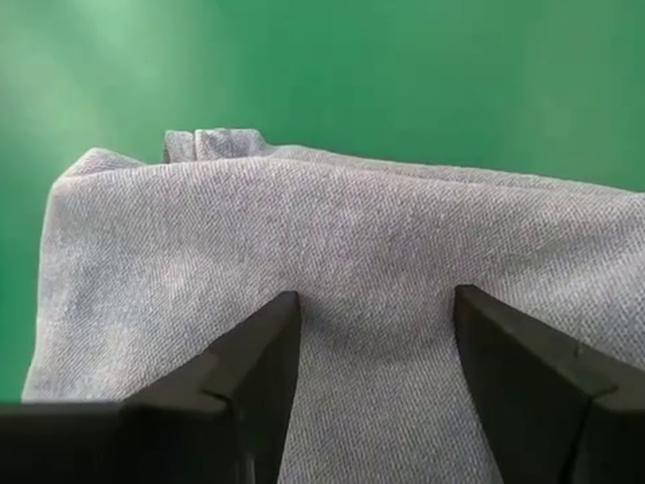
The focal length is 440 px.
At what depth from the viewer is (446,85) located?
14.1cm

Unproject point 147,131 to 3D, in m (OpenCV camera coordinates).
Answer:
(-0.072, -0.046, 0.180)

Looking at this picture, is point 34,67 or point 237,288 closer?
point 237,288

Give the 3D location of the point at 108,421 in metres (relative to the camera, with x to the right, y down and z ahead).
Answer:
(-0.017, 0.014, 0.034)

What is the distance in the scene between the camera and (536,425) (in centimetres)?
6.9

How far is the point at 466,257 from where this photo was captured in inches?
4.57

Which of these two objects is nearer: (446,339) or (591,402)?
(591,402)

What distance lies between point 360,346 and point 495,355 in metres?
0.04

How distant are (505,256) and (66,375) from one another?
141mm

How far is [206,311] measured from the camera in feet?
0.42

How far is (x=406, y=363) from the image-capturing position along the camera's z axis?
0.12 meters

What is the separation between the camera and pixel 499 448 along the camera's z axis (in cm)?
8.3

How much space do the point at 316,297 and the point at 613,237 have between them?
78mm

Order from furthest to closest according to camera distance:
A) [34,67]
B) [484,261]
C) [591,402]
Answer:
[34,67] > [484,261] > [591,402]

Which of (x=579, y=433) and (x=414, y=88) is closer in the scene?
(x=579, y=433)

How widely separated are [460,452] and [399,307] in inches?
1.53

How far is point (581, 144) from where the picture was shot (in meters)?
0.12

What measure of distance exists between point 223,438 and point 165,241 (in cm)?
9.8

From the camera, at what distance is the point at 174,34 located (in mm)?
190

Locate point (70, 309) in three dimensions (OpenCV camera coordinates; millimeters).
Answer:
(-84, 23, 146)

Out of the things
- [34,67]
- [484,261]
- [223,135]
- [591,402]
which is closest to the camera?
[591,402]

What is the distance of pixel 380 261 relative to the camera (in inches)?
4.75

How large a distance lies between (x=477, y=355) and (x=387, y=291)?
0.04 m
